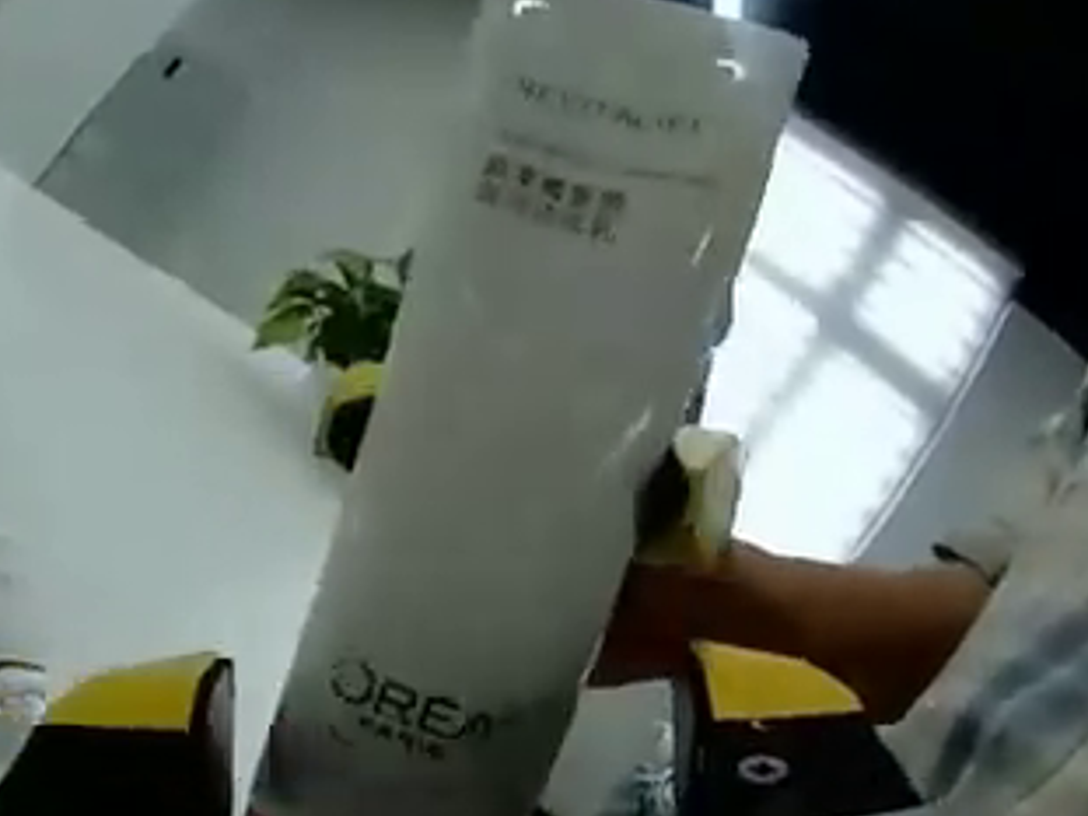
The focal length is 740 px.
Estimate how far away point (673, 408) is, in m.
0.10
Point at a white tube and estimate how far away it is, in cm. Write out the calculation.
Location: (585, 239)
Endpoints: (360, 457), (631, 540)
Size in pixels = sqrt((631 - 360)^2 + (540 - 457)^2) = 283 px
Physical size ≈ 3.9 cm
Distance from the camera = focal length * physical size / size in pixels = 740 * 3.9 / 283 = 10.2 cm
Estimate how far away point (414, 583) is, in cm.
9.4
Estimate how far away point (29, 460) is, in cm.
44.8
